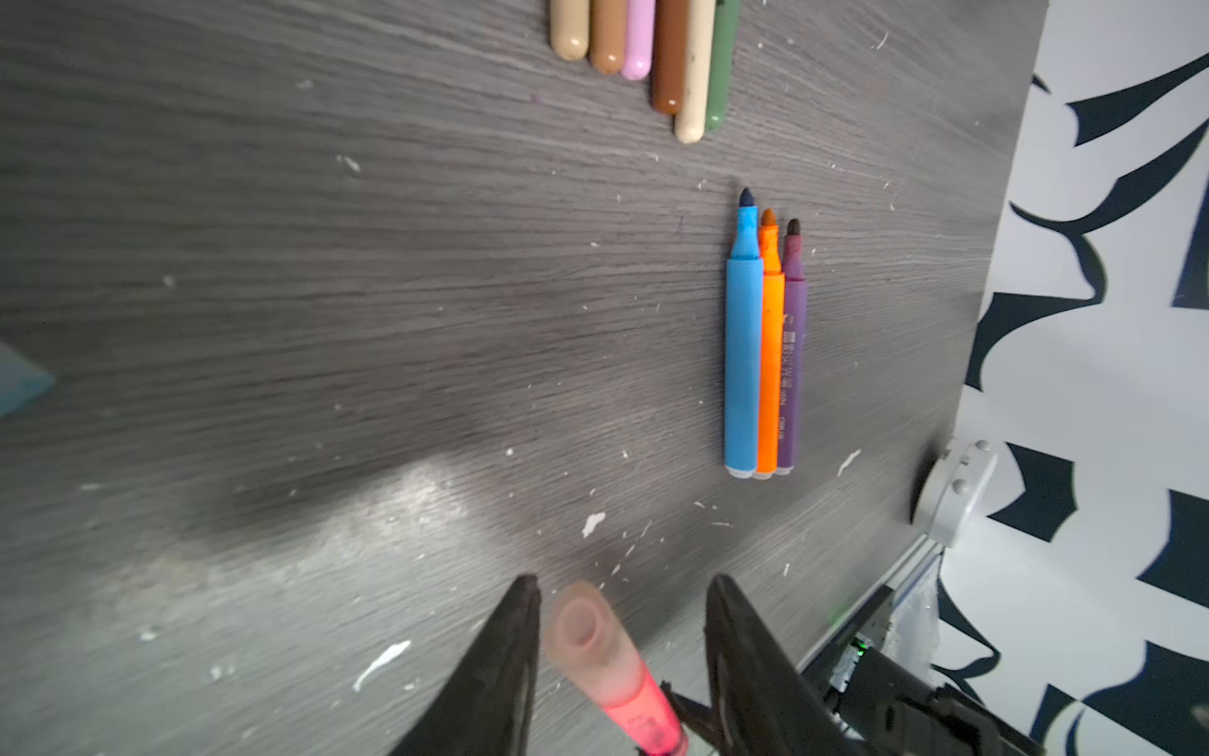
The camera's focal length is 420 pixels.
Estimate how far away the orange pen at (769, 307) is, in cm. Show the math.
True span ≈ 12.0 cm
Edge pixels: (766, 479), (772, 210)
Apparent span = √((772 − 766)² + (479 − 210)²) = 269 px
Depth = focal length × true span ÷ apparent span = 420 × 12.0 ÷ 269 = 18.7 cm
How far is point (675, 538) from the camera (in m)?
0.201
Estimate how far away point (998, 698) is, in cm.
55.5
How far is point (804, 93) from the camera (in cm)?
19.5
